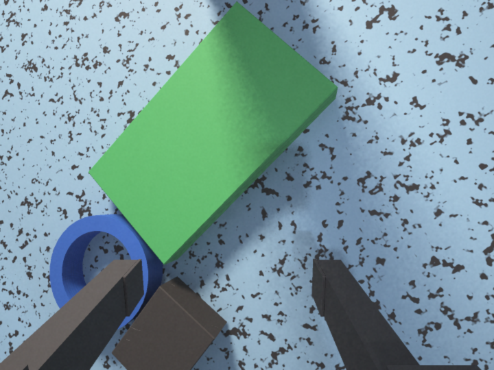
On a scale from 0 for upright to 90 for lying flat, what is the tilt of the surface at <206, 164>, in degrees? 90 deg
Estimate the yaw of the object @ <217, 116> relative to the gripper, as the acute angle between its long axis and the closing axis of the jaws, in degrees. 44 deg
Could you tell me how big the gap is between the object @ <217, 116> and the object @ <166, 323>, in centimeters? 1.6 centimetres
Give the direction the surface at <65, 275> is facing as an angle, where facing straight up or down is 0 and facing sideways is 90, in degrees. 88 deg
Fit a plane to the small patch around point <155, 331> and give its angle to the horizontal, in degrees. 0 deg
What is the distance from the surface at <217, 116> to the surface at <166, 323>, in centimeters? 17.2 centimetres
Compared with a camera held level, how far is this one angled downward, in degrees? 76 deg
